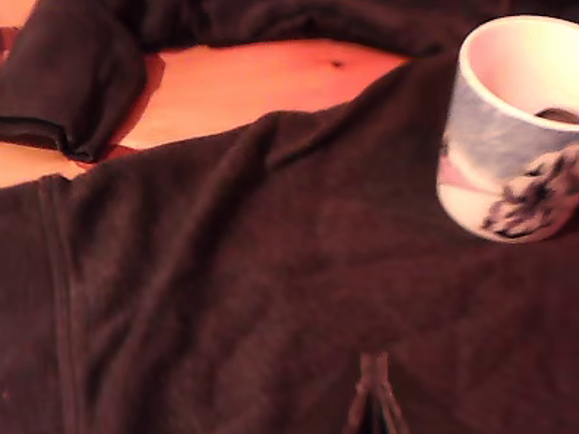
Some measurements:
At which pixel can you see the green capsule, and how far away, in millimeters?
No green capsule in view.
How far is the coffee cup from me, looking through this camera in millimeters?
263
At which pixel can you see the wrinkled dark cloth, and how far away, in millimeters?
(239, 313), 283 mm
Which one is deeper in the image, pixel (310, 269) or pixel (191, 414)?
pixel (310, 269)
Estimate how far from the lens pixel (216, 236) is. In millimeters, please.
307
